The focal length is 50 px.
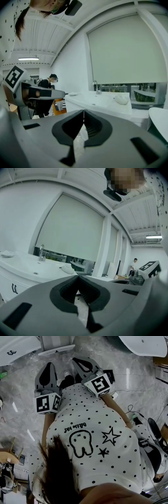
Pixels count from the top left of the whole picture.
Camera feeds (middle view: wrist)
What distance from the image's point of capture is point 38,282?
0.861ft

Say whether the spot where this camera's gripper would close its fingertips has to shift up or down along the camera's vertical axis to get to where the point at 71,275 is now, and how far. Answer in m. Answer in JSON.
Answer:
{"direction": "down", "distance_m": 0.227}

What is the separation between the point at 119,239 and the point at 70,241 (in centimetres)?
209.1

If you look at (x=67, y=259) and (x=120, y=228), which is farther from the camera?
(x=120, y=228)

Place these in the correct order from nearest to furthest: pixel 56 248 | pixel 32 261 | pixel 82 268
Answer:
pixel 32 261, pixel 56 248, pixel 82 268

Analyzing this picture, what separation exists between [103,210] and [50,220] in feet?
5.266

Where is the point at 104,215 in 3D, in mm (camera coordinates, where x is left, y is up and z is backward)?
(-766, 1284, -1496)

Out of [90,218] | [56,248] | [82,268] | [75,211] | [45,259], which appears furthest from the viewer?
[82,268]

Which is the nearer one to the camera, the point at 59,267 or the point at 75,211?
the point at 59,267

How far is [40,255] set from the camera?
55.9 cm

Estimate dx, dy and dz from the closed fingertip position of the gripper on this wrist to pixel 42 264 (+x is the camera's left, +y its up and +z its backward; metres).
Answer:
(0.560, -0.126, -0.432)

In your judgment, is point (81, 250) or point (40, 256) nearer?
point (40, 256)

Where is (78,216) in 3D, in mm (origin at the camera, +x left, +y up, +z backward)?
(127, 895, -1066)

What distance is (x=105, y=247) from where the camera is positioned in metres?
1.370

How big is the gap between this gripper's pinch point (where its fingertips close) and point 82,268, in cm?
187.7

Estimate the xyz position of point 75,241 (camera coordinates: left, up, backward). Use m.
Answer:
(0.191, 0.232, -1.077)

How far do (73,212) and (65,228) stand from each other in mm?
507

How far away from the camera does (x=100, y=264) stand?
1315 millimetres

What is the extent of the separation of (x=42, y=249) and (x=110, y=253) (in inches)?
78.88

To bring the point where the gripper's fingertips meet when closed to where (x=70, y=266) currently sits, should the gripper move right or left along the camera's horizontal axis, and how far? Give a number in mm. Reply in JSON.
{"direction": "left", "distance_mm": 170}

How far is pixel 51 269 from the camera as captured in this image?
20.40 inches

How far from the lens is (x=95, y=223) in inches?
53.44

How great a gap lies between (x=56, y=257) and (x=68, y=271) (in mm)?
1033

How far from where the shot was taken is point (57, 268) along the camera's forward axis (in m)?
0.615

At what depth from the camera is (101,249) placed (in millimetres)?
1407

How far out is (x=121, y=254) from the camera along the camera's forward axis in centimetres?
232.6

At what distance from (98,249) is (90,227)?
2.183ft
